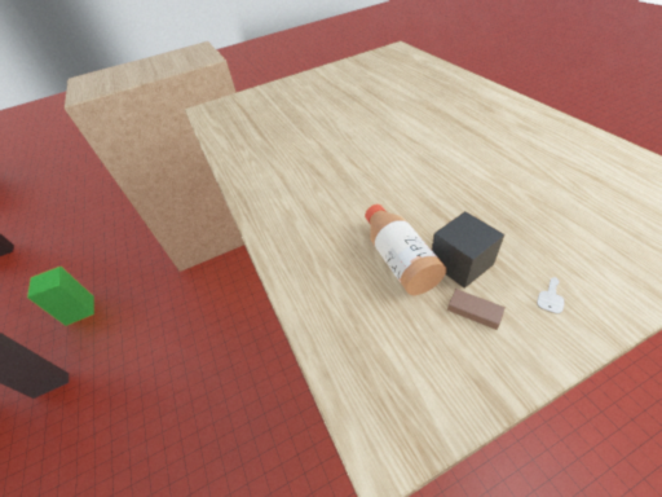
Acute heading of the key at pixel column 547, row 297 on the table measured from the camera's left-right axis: 60°
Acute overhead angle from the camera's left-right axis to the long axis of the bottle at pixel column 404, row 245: 68°
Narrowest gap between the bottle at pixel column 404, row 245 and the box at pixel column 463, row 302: 2 cm
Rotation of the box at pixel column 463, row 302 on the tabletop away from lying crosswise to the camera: 31°
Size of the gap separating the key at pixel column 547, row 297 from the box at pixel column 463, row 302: 4 cm
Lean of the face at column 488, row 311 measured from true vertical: 89°
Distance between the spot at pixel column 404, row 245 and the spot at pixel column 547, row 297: 18 cm
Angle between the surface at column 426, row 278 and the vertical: 0°
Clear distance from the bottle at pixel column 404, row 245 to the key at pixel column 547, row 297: 11 cm
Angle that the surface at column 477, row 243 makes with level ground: 1°
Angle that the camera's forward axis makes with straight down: 43°
